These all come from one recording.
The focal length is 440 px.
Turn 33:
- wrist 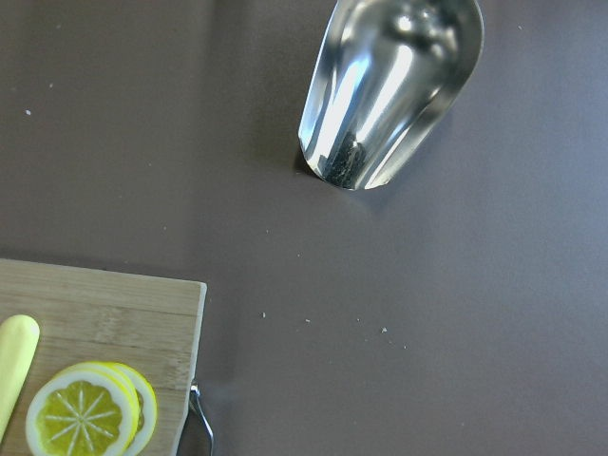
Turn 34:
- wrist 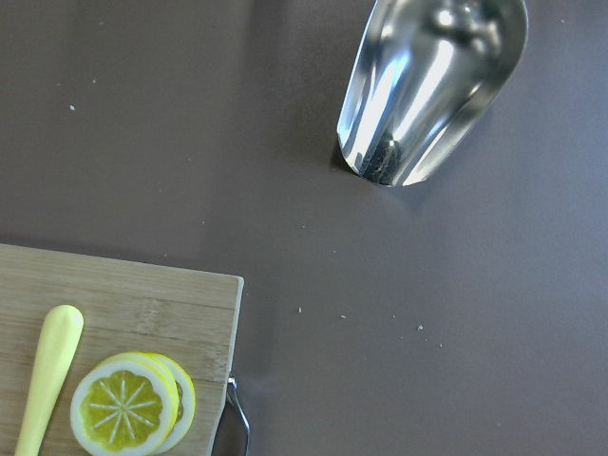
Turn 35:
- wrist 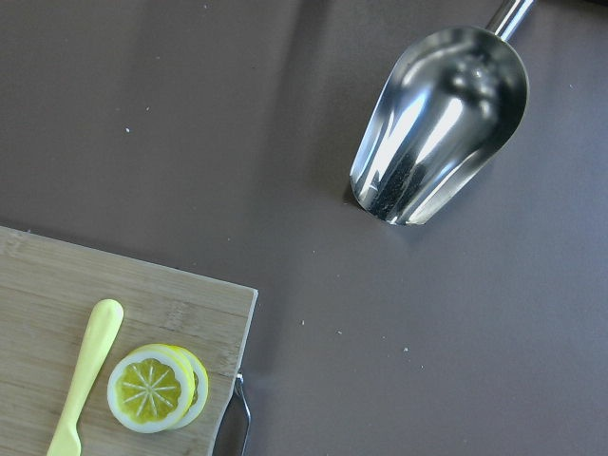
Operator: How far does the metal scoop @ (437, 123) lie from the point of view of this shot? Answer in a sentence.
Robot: That's 12.9 inches.
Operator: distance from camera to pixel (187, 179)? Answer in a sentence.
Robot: That's 13.7 inches.
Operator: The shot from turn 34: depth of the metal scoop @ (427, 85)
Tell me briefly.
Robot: 11.4 inches, roughly.
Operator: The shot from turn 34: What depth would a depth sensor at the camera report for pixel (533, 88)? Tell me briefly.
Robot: About 12.4 inches from the camera.
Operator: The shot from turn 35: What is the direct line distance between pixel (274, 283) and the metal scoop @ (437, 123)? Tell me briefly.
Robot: ~6.8 inches
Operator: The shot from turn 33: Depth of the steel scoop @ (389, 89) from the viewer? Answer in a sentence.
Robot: It's roughly 11.6 inches from the lens.
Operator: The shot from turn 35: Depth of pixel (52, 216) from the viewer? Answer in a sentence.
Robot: Pixel (52, 216) sits about 13.7 inches away.
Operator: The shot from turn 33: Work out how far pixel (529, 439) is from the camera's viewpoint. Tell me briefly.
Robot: 11.6 inches, roughly.
